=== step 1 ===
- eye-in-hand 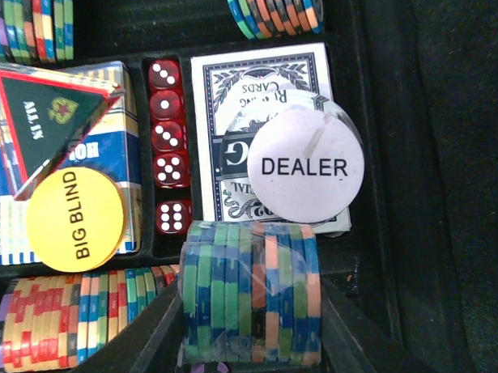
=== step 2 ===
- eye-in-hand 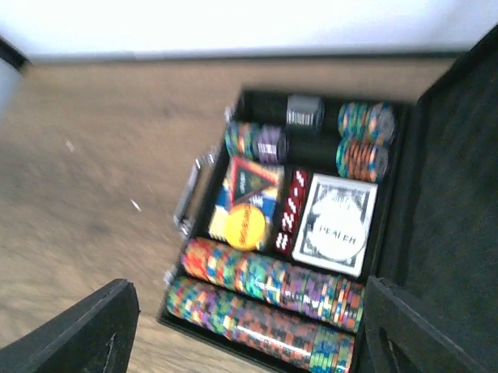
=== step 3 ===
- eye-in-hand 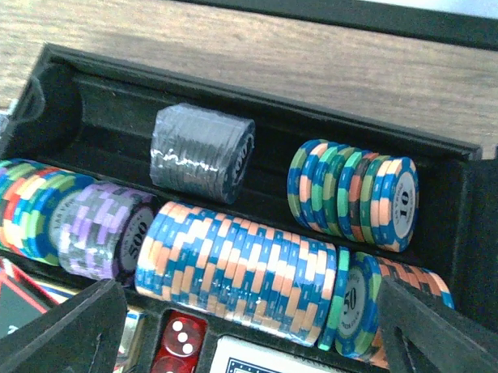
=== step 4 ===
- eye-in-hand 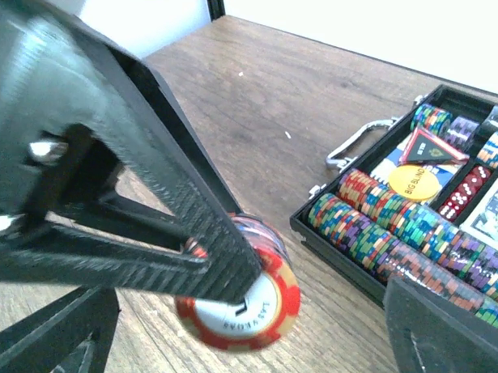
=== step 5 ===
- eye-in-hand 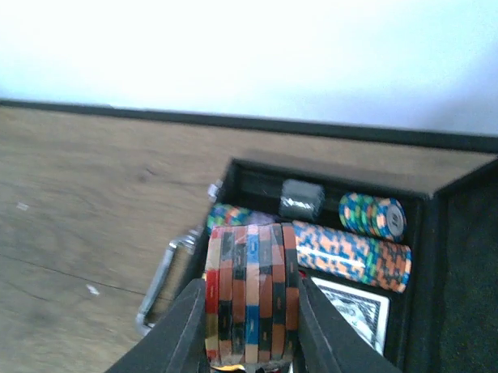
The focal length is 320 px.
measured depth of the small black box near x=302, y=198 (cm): 30.7
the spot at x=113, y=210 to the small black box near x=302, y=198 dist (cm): 24.0
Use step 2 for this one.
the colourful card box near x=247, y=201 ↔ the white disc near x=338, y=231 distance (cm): 10.1
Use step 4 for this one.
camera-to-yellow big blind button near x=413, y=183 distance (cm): 32.2
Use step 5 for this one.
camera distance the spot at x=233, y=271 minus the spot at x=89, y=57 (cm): -33.3
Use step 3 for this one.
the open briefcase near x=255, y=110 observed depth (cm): 14.4
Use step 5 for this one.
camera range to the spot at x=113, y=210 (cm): 39.6
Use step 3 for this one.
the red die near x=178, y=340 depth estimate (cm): 12.8
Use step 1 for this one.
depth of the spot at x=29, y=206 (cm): 14.1
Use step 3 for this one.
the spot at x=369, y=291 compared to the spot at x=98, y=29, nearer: spot at x=369, y=291
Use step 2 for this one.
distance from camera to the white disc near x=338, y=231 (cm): 29.5
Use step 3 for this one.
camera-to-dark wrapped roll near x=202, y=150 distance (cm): 12.3
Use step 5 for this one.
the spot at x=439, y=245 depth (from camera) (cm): 26.0
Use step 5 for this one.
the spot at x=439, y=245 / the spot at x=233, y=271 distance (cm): 24.1
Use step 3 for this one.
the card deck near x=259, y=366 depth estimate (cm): 12.0
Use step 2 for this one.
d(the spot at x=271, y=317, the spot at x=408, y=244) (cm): 13.7
